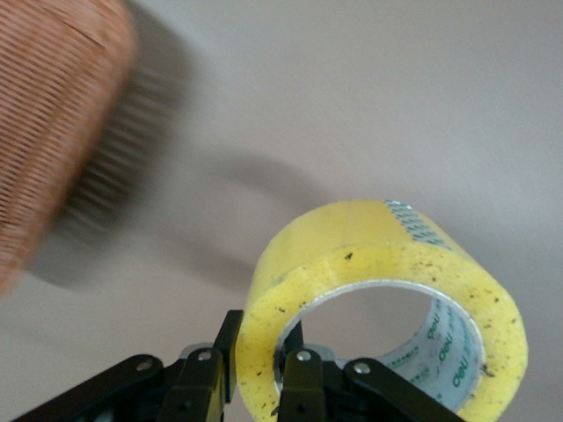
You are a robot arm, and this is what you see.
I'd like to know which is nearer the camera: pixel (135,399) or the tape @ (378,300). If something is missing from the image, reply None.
Pixel (135,399).

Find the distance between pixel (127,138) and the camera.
27.7 cm.

